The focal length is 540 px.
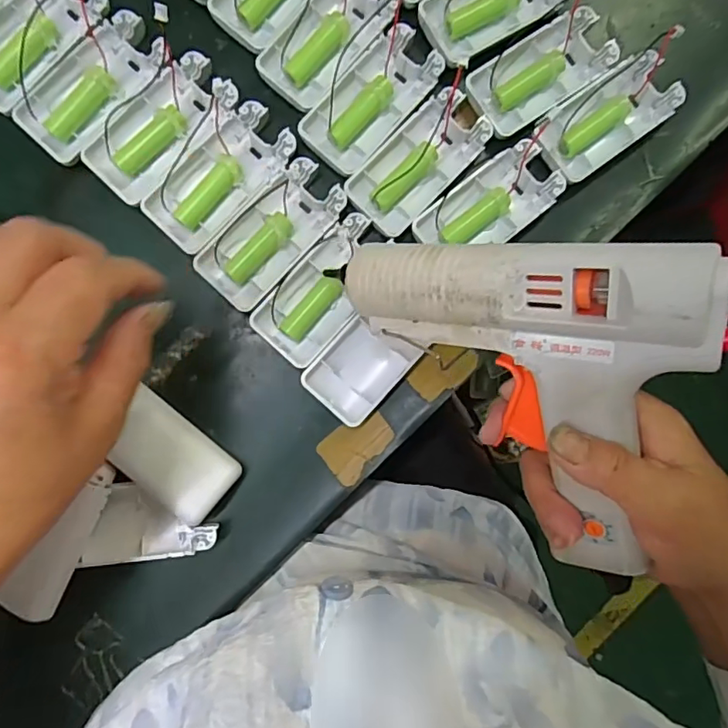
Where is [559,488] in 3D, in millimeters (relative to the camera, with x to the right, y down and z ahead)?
(99, 63, 274)

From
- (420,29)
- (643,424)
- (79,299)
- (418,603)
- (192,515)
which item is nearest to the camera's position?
(79,299)

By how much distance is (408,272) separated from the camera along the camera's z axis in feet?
0.870

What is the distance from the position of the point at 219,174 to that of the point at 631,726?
0.344 meters

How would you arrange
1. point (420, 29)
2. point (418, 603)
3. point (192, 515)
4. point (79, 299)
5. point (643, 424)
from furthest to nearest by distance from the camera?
point (420, 29) → point (192, 515) → point (643, 424) → point (418, 603) → point (79, 299)

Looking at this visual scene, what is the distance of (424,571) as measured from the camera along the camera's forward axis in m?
0.328

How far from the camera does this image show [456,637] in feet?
0.729

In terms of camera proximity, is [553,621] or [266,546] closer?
[266,546]

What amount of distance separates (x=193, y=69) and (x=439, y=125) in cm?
15.3

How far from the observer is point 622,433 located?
0.803 ft

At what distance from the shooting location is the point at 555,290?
0.231 m

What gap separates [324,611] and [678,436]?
177mm

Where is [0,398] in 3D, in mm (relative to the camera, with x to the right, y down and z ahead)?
(-122, 12, 181)

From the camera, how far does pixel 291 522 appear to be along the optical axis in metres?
0.331

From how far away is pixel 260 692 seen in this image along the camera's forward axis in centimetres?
17.9

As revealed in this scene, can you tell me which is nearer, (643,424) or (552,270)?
(552,270)

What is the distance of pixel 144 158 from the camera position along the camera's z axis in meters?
0.327

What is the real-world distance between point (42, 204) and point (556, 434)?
0.327 m

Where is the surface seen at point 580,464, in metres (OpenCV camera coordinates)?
(0.095, 0.044, 0.239)

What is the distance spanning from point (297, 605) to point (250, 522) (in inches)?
4.98

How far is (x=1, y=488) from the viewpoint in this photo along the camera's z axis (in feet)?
0.616

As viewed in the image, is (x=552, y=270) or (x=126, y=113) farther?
(x=126, y=113)
